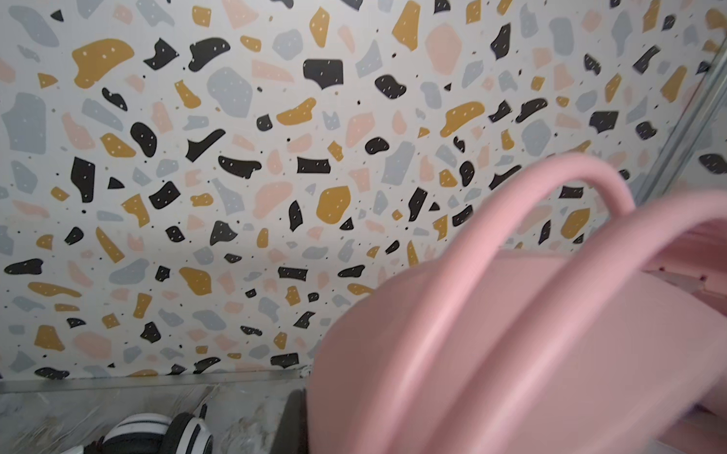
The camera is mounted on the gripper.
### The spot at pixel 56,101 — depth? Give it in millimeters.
348 millimeters

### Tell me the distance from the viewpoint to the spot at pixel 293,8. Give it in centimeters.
40 centimeters

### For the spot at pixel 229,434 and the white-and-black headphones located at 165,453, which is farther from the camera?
the spot at pixel 229,434

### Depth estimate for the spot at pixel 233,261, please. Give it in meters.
0.52 meters

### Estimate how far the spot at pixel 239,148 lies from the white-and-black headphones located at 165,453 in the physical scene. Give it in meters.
0.37 meters

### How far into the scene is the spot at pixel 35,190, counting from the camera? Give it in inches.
15 inches

